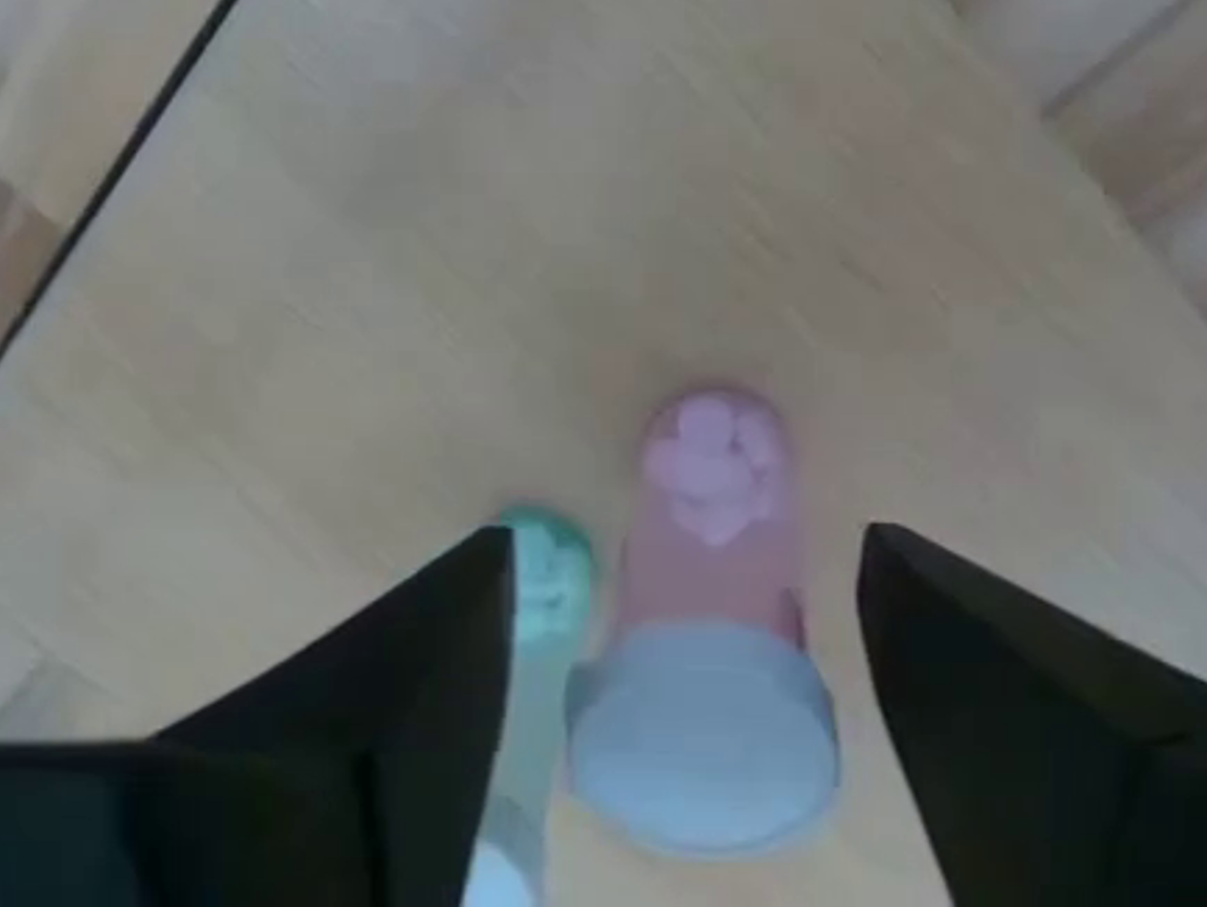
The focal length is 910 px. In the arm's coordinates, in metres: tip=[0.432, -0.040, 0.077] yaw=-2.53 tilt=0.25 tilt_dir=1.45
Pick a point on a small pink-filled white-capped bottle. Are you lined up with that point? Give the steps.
Small pink-filled white-capped bottle: at (705, 635)
Going straight down, the gripper lands at: (688, 563)
Gap right in the image ≈ 0.003 m
Gap up in the image ≈ 0.009 m, ignoring height (the point only appears below the landing spot because of the viewpoint)
Image right, in the arm's axes = (cos(yaw), sin(yaw)) = (cos(-2.53), sin(-2.53)) = (-0.819, -0.574)
Image up, in the arm's axes = (-sin(yaw), cos(yaw)) = (0.574, -0.819)
Move = gap right × image right + gap up × image up = 0.003 × (-0.819, -0.574) + 0.009 × (0.574, -0.819) = (0.003, -0.009) m
Goal = tip + move = (0.432, -0.040) + (0.003, -0.009) = (0.435, -0.049) m
Distance to move = √(0.003² + (-0.009)²) = 0.009 m
Lined up (within 0.02 m)? 0.009 < 0.02, so yes
